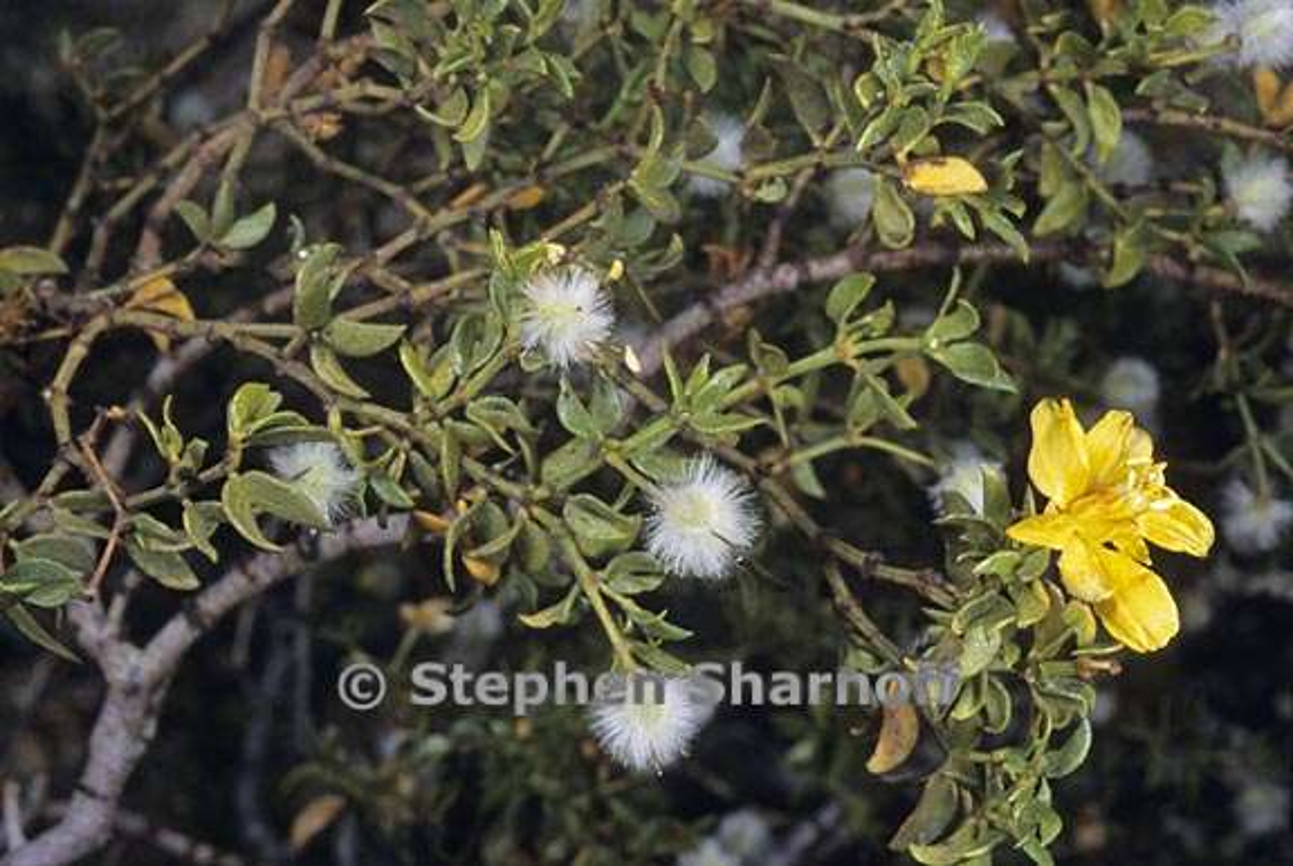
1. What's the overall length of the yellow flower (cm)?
About 2.4cm.
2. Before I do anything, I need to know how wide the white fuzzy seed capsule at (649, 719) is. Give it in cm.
About 1.2cm.
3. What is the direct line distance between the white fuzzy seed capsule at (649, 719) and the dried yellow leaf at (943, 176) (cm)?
About 5.9cm.
